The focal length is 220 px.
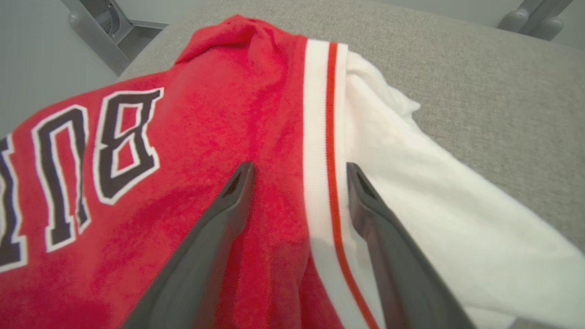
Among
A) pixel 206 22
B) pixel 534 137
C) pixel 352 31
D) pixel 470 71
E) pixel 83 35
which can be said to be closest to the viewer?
pixel 534 137

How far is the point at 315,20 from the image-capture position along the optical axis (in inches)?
6.71

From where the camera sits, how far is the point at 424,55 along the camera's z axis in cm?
14.7

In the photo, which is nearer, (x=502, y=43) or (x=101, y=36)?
(x=502, y=43)

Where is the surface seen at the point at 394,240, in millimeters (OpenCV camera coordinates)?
(31, 26, 67)

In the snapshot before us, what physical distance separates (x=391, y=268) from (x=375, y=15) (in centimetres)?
18.3

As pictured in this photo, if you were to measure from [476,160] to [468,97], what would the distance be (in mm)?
43

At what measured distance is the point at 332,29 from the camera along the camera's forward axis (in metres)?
0.16

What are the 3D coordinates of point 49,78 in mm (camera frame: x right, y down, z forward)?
(-451, -144, 388)

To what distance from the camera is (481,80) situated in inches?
5.33

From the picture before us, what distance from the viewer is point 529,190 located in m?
0.10

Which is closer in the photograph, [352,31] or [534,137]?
[534,137]

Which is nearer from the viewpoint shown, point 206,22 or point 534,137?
point 534,137

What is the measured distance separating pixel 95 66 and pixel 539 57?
69.2 cm

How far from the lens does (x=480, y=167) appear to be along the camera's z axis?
10.9 cm

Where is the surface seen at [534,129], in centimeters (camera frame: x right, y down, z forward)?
(13.5, -1.5, 11.9)

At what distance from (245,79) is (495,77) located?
0.15m

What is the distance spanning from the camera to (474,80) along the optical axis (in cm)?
13.6

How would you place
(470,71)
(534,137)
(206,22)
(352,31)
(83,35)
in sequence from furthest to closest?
(83,35) > (206,22) > (352,31) > (470,71) > (534,137)

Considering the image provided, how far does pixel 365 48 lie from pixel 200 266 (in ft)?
0.52

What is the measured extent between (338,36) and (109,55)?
0.57m

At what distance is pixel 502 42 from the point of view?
6.04 inches

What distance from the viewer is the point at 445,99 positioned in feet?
0.42
